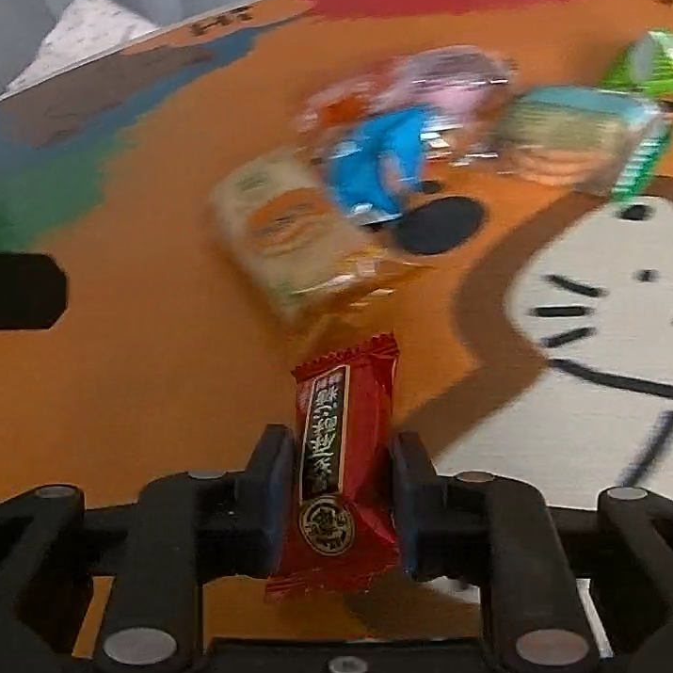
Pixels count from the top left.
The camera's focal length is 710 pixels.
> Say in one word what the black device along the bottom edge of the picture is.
Gripper
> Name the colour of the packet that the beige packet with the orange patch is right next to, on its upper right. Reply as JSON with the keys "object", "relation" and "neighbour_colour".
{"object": "beige packet", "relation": "next to", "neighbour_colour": "blue"}
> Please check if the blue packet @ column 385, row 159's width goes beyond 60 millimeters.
no
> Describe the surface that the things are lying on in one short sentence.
They are lying on a mostly orange surface printed with a cartoon-style picture.
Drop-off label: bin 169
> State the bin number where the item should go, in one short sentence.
The item should go in bin 169.
